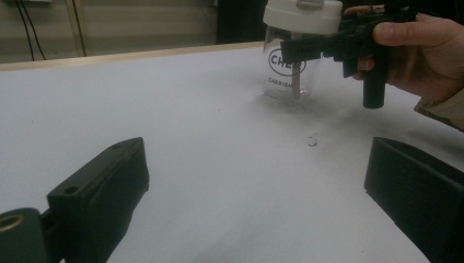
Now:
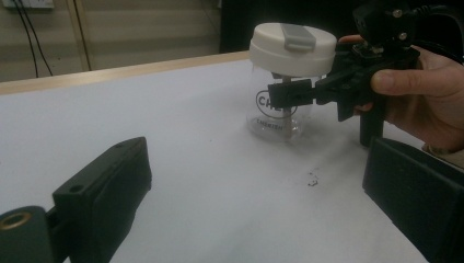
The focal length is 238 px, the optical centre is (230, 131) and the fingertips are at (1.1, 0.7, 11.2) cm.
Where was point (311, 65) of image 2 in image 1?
[320, 22]
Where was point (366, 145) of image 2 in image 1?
[368, 107]
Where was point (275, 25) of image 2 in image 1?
out of view
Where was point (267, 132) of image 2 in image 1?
[278, 90]
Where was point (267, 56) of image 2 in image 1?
[281, 15]
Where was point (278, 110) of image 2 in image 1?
[288, 67]
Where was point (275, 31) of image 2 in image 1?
out of view
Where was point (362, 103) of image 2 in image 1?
[365, 56]
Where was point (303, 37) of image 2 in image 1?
out of view
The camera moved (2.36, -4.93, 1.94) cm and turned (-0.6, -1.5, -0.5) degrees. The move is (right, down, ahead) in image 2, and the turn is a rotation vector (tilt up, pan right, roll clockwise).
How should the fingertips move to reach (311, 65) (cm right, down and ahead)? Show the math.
Same point in image 1: (320, 22)
Lens distortion: small
Corrected for the turn = (320, 22) rotated by (0.6, 1.5, 0.5) degrees = (329, 19)
Shift in y = 19 - 65 = -46 px
Pixels from centre = 19 - 131 = -112 px
Depth = (focal length * move down - pixels from centre * move ahead) / shift = (238 * (-4.93) - (-112) * 1.94) / (-46) = (-1173.34 - (-217.28)) / (-46) = -956.06 / (-46) = 20.8 cm
Right of the camera = (x - centre x) * depth / focal length = (311 - 230) * 20.8 / 238 = 7.1 cm
Down from the camera = (y - centre y) * depth / focal length = (65 - 131) * 20.8 / 238 = -5.8 cm
From the fingertips = (right, down, depth) - fingertips = (7.1, -5.8, 20.8) - (1.1, 0.7, 11.2) = (6.0, -6.5, 9.6) cm
Between the fingers? no
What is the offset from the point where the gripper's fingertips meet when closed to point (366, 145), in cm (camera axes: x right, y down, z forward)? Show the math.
Same point in image 1: (368, 107)
Lens distortion: small
Corrected for the turn = (368, 107) rotated by (0.6, 1.5, 0.5) degrees = (377, 105)
Shift in y = 105 - 145 = -40 px
Pixels from centre = 105 - 131 = -26 px
Depth = (focal length * move down - pixels from centre * move ahead) / shift = (238 * (-4.93) - (-26) * 1.94) / (-40) = (-1173.34 - (-50.44)) / (-40) = -1122.9 / (-40) = 28.1 cm
Right of the camera = (x - centre x) * depth / focal length = (366 - 230) * 28.1 / 238 = 16.1 cm
Down from the camera = (y - centre y) * depth / focal length = (145 - 131) * 28.1 / 238 = 1.7 cm
From the fingertips = (right, down, depth) - fingertips = (16.1, 1.7, 28.1) - (1.1, 0.7, 11.2) = (15.0, 1.0, 16.9) cm
Between the fingers? no
